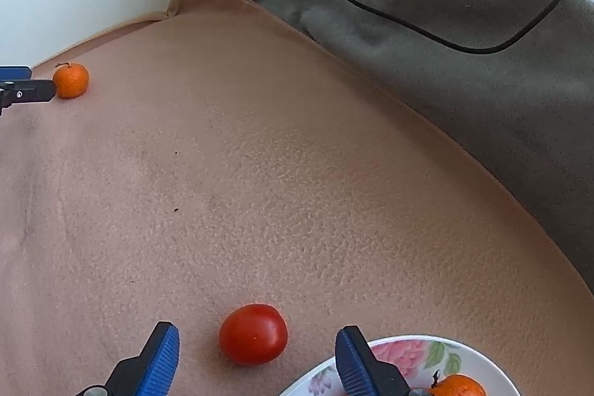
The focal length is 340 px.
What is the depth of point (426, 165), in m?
0.23
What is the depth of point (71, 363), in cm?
15.7
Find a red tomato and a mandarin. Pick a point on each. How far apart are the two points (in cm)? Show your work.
Red tomato: at (253, 334), depth ~ 15.1 cm
Mandarin: at (71, 78), depth ~ 25.0 cm
Offset across the image ~ 26.0 cm
Depth offset = 25.0 - 15.1 = 9.9 cm
Total distance = sqrt(offset across the image**2 + depth offset**2) = sqrt(26.0**2 + 9.9**2) = 27.8 cm
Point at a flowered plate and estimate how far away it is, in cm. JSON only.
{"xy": [306, 391], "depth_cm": 13.4}
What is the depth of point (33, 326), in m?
0.16
